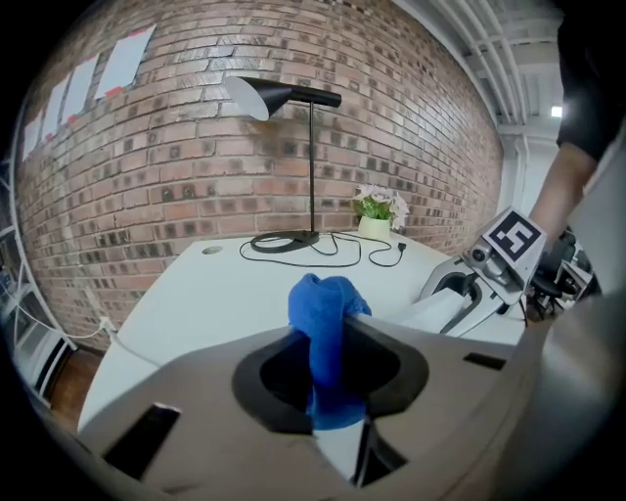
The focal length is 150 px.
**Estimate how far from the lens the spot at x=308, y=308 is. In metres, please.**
~0.088 m

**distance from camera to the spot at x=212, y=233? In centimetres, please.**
~41.3 cm

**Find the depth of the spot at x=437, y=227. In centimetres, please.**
~90.9 cm

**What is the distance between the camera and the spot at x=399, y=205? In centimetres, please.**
~46.3 cm

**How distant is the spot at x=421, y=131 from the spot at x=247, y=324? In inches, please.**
~39.8 in

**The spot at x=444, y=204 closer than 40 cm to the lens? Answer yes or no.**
No

